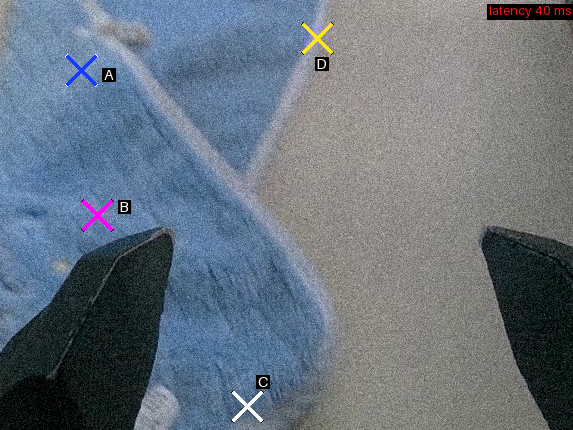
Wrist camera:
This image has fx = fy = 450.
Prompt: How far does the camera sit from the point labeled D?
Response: Approximately 23.9 cm

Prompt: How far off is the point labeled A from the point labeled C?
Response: Approximately 18.0 cm

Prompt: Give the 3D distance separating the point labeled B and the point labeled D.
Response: Approximately 15.0 cm

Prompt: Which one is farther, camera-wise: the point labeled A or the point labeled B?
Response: The point labeled A

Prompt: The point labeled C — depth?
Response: Approximately 13.0 cm

